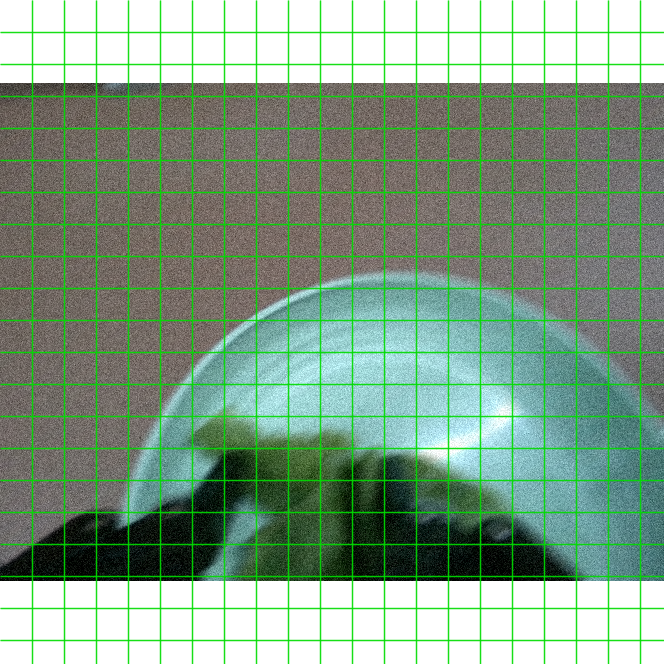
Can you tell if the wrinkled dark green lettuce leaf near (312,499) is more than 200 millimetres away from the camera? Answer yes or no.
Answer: No.
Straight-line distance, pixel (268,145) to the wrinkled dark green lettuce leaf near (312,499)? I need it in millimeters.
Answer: 198
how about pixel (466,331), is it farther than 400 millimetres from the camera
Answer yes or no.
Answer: No.
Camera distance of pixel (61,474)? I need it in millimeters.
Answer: 152
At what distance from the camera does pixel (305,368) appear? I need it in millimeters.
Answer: 174
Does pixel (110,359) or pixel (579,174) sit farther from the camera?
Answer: pixel (579,174)
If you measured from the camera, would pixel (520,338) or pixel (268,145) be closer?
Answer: pixel (520,338)
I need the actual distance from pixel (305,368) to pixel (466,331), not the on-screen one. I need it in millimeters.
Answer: 74
